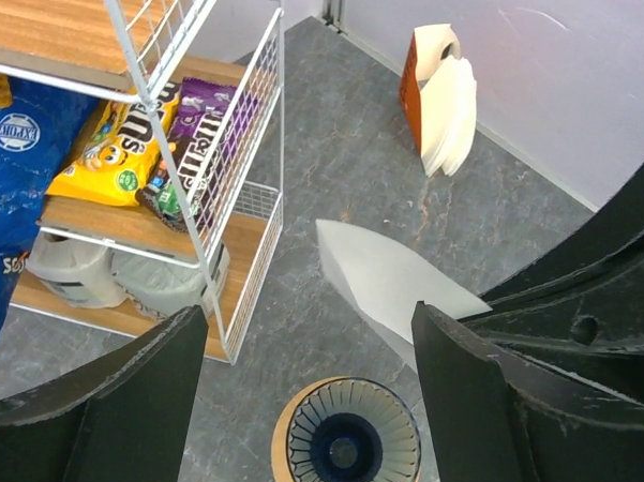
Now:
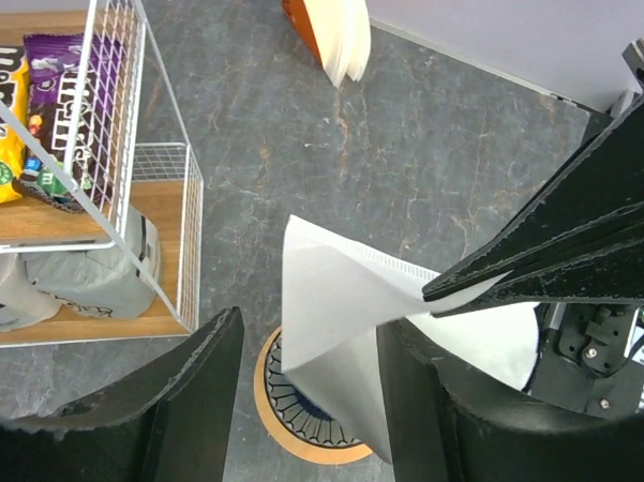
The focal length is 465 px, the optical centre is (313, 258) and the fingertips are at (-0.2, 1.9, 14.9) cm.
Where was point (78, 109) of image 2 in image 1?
[214, 148]
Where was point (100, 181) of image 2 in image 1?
[206, 211]
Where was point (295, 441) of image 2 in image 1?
out of view
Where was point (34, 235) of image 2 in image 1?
[137, 239]
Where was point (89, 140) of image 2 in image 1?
[209, 175]
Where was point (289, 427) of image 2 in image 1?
out of view
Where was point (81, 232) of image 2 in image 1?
[176, 249]
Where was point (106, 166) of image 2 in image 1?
[215, 200]
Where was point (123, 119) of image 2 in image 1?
[240, 163]
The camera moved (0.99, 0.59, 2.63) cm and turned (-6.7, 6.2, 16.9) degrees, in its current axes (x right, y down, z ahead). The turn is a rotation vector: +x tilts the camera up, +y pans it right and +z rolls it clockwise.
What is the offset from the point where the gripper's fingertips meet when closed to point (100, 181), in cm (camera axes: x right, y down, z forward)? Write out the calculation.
Match in image 1: (206, 211)
Lens distortion: small
Without the rotation = (206, 211) rotated by (6.7, -6.2, -16.9) degrees = (132, 196)
Shift in x = 132 - 100 = 32 px
Pixels from centre = 132 - 313 = -181 px
Depth = (focal length · move right - pixels from centre · move ahead) / shift = (465 · 0.99 - (-181) · 2.63) / 32 = (460.35 - (-476.03)) / 32 = 936.38 / 32 = 29.3 cm
Right of the camera = (x - centre x) · depth / focal length = (100 - 313) · 29.3 / 465 = -13.4 cm
Down from the camera = (y - centre y) · depth / focal length = (181 - 258) · 29.3 / 465 = -4.9 cm
Offset = (right, down, depth) - fingertips = (-13.4, -4.9, 29.3) - (-0.2, 1.9, 14.9) = (-13.2, -6.8, 14.4) cm
Between the fingers? no
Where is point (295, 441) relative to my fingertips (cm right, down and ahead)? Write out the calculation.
Match in image 1: out of view, so can't triangulate
Estimated depth ≈ 34.4 cm
Right of the camera ≈ -1.4 cm
Down from the camera ≈ 13.7 cm
Offset = (right, down, depth) - fingertips = (-1.4, 13.7, 34.4) - (-0.2, 1.9, 14.9) = (-1.2, 11.8, 19.5) cm
Between the fingers? no
